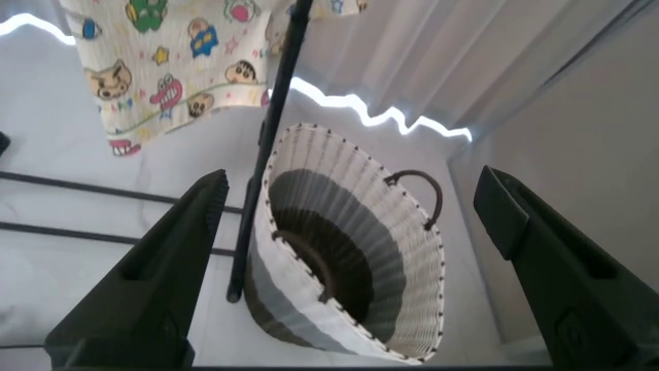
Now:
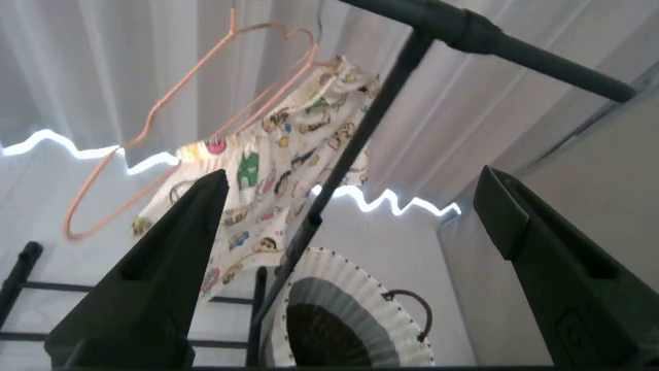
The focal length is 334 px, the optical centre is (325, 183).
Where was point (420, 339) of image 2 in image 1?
[427, 228]
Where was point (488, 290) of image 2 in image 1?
hidden
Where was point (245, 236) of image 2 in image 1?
[212, 38]
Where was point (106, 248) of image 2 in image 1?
[81, 145]
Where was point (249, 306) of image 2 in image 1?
[239, 214]
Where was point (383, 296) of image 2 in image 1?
[386, 181]
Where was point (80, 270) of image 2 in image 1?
[52, 163]
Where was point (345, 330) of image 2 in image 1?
[343, 238]
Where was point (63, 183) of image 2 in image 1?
[36, 78]
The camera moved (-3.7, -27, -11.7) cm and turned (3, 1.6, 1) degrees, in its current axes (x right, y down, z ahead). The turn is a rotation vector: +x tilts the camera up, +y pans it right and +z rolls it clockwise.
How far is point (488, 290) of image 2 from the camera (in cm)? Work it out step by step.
Same point in image 1: hidden, so can't triangulate
Depth ~ 133.2 cm
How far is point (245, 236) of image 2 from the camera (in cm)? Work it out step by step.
Same point in image 1: (212, 38)
Lens distortion: small
Without the rotation = (212, 38) rotated by (-3, -1.6, -1) degrees = (202, 59)
Parallax in y = 59 - 236 = -177 px
Pixels from centre = 59 - 183 = -124 px
Depth = (focal length * move down - pixels from centre * move ahead) / parallax = (334 * (-27) - (-124) * (-11.7)) / (-177) = (-9018 - 1450.8) / (-177) = -10468.8 / (-177) = 59.1 cm
